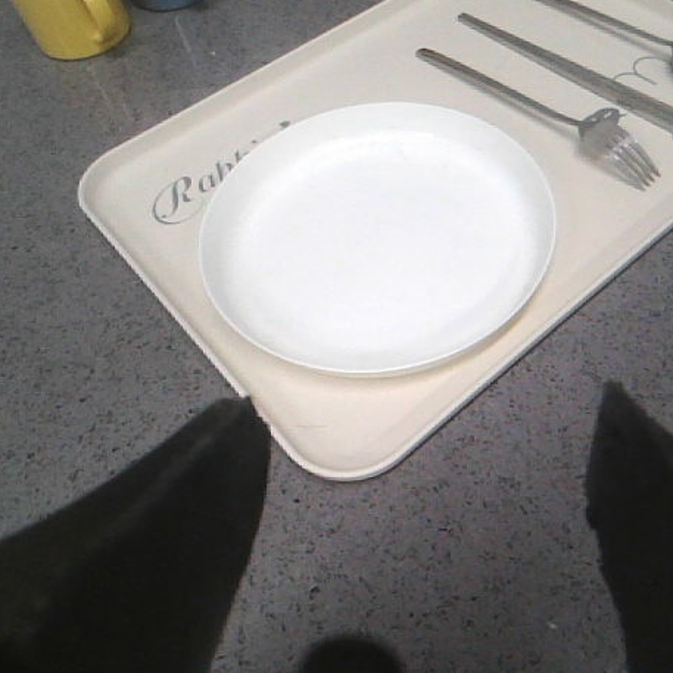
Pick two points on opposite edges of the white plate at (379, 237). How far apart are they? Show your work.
Physical size ≈ 18.0 cm
Opposite edges: (201, 239), (552, 239)
Size in pixels = 552 - 201 = 351 px
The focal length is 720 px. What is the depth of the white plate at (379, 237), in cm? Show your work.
Distance from the camera = focal length × physical size / size in pixels = 720 × 18.0 / 351 = 36.9 cm
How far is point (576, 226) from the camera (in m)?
0.387
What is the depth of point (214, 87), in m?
0.484
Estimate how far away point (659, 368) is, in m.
0.334
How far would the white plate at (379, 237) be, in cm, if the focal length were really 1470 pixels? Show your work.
Distance from the camera = focal length × physical size / size in pixels = 1470 × 18.0 / 351 = 75.4 cm
